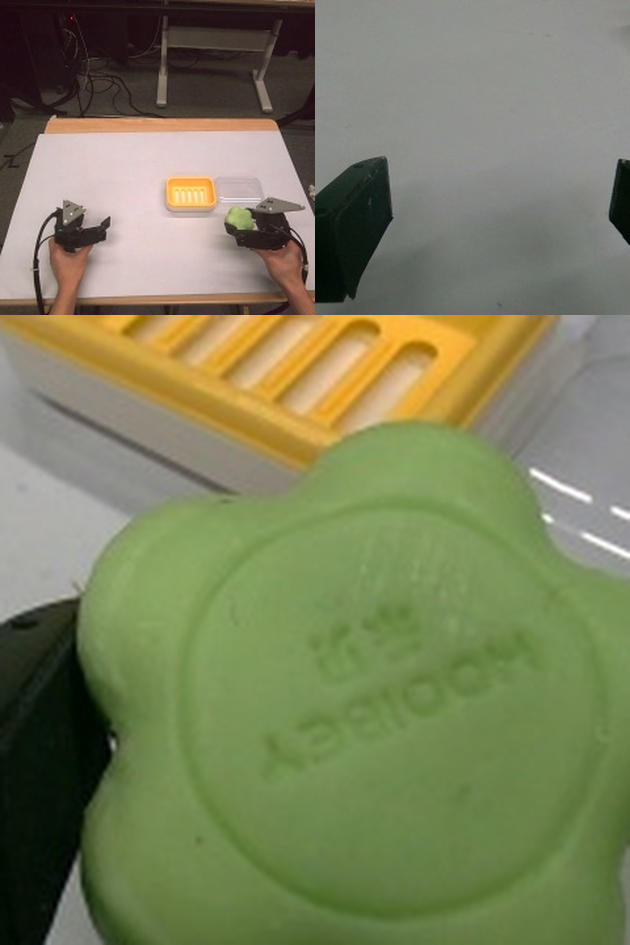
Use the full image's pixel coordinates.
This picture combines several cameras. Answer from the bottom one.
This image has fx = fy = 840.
### What is the depth value of the green flower-shaped soap at <394, 739>? No need to be exact. Don't use digits.
seven centimetres

### Depth estimate for the spot at <197, 431>, please. No need to be exact. Don't use digits.
nineteen centimetres

### Work out how far the spot at <536, 578> is from the camera's viewpoint. No need to be exact. Don't use digits.
seven centimetres

### Quick one: depth of the spot at <593, 705>? No need to be exact. Don't use digits.
seven centimetres

### Please give distance of the green flower-shaped soap at <394, 739> from the spot at <536, 578>. No need to be exact. Don't use digits.
two centimetres

### How far do you reckon the spot at <17, 631> is from the spot at <216, 927>? No need to be exact. Don't use digits.
four centimetres

